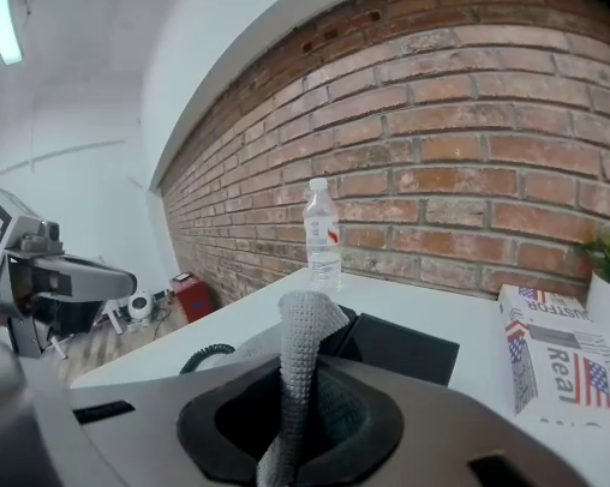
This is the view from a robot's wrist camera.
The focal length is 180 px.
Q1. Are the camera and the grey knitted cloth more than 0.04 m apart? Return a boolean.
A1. True

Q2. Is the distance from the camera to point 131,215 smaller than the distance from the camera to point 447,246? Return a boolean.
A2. False

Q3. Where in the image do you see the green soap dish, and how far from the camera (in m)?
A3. I can't answer that: there isn't a green soap dish in the photo.

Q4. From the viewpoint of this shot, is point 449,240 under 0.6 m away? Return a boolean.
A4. True

